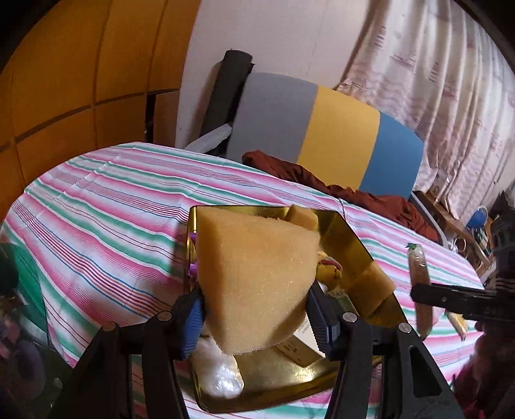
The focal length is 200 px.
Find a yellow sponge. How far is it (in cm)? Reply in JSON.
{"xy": [256, 265], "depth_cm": 8.6}
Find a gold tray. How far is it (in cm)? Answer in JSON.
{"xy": [274, 380], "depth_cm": 16.7}
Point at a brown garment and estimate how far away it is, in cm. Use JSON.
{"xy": [396, 208], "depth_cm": 62.3}
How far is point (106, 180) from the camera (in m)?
0.378
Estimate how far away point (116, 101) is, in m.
0.577
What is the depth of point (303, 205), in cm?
45.0
